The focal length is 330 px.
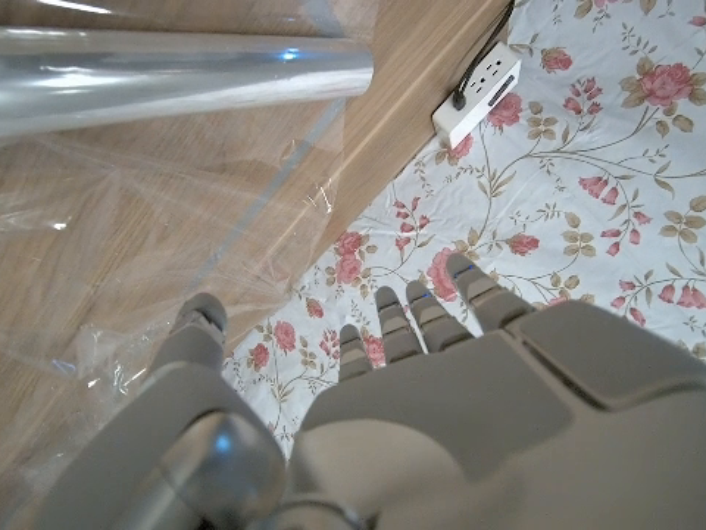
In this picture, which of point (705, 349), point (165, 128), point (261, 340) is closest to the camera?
point (165, 128)

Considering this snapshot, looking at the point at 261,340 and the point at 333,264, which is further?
the point at 261,340

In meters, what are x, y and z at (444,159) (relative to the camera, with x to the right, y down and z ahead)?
(0.168, -0.175, 0.599)

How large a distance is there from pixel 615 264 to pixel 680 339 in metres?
0.12

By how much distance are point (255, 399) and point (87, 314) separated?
1.573 ft

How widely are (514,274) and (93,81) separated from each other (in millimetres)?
557

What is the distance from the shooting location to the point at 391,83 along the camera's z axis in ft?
1.35

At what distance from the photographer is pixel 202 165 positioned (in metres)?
0.32

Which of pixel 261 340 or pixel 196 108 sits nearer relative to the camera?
pixel 196 108

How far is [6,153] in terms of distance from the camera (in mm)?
212

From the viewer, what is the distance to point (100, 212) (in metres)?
0.28

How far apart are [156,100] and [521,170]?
52.9cm

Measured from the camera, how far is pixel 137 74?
0.632ft

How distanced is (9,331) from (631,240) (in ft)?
2.51

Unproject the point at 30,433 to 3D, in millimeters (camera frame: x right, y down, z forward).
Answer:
(-459, 221, 465)

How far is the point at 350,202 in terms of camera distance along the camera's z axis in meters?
0.59

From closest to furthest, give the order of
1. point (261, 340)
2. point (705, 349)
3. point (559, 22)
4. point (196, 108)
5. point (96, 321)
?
point (196, 108), point (96, 321), point (705, 349), point (559, 22), point (261, 340)

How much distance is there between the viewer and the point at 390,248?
632 millimetres

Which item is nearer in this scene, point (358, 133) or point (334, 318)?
point (358, 133)

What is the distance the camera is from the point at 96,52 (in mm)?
180

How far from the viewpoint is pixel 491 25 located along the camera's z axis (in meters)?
0.47

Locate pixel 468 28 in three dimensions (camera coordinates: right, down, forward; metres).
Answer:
(0.151, -0.283, 0.434)

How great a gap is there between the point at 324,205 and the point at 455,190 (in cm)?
23.9
